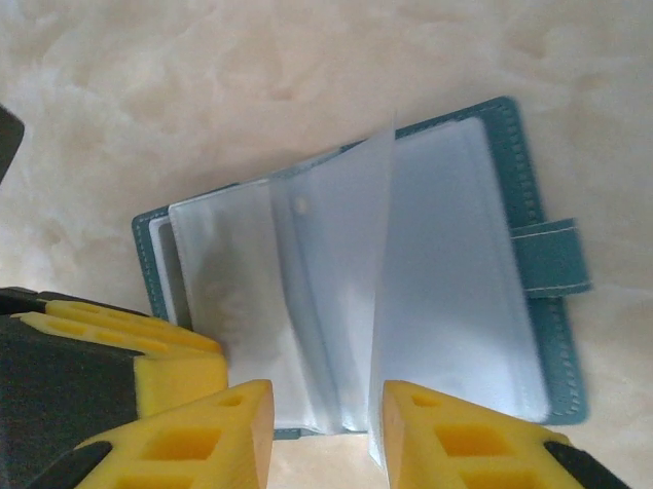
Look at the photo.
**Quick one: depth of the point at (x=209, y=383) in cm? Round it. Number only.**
13

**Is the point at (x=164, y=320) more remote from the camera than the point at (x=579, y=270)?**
Yep.

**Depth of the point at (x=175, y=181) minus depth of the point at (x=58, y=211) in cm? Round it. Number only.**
-3

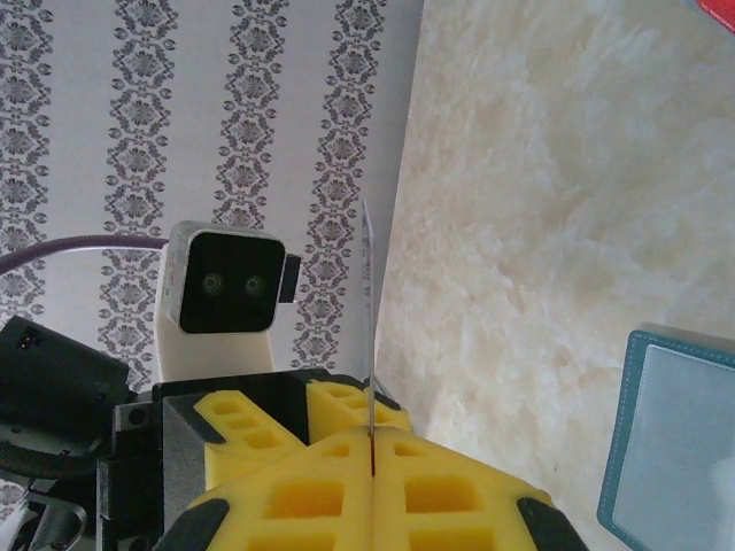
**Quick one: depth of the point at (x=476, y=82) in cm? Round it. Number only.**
43

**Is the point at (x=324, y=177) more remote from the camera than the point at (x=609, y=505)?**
Yep.

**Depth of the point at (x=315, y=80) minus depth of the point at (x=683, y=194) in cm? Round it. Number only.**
41

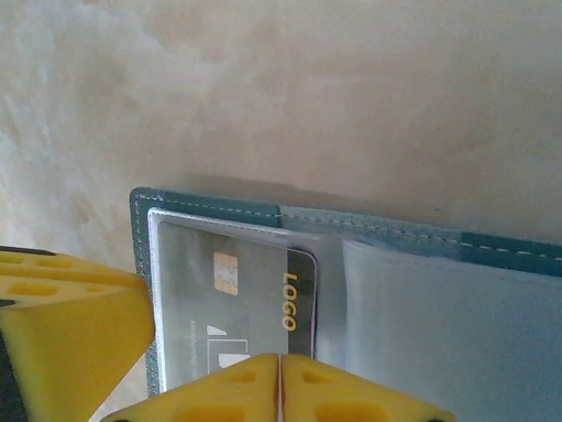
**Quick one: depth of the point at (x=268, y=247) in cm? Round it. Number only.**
11

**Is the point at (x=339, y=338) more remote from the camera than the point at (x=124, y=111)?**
Nope.

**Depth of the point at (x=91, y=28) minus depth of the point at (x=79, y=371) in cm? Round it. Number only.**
5

